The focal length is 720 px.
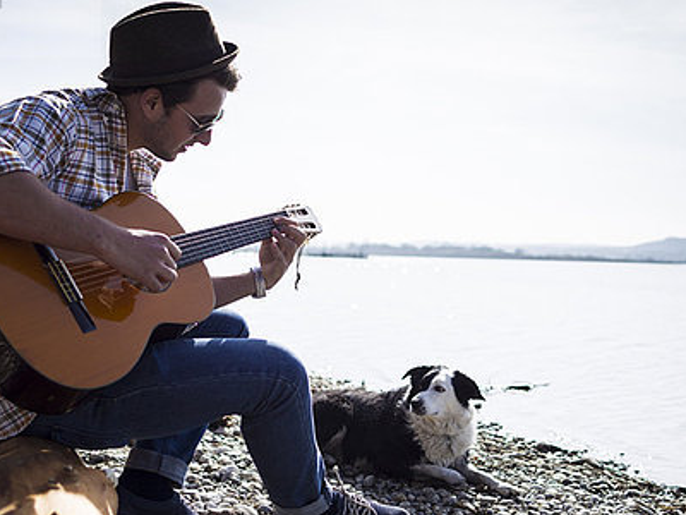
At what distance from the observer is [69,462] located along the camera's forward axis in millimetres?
2635

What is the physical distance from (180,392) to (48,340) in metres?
0.56

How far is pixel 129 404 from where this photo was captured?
2822mm

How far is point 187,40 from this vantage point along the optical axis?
3071mm

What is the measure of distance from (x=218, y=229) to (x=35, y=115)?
107cm

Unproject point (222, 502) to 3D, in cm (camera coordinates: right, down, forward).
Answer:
(-69, 139, 408)

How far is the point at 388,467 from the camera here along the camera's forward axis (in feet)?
17.7

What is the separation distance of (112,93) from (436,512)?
3.33 meters

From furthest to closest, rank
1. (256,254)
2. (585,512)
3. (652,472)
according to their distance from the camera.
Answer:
(652,472)
(585,512)
(256,254)

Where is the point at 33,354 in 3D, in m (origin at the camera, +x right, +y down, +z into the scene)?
(-1.06, 0.33, 2.49)

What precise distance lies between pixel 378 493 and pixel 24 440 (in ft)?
9.78

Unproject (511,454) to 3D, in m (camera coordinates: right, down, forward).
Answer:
(1.61, 1.87, 6.79)

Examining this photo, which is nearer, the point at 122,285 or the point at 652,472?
the point at 122,285

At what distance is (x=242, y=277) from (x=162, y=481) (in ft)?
3.56

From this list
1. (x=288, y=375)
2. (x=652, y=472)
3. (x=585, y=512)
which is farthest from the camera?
(x=652, y=472)

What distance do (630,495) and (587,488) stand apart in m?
0.34

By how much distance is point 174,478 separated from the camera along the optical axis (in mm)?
3392

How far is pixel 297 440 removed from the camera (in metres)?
3.16

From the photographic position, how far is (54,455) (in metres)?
2.64

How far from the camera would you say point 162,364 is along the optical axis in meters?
2.87

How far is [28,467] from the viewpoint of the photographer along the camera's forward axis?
249 centimetres

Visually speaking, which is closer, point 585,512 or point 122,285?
point 122,285

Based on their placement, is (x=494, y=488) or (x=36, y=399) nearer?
(x=36, y=399)
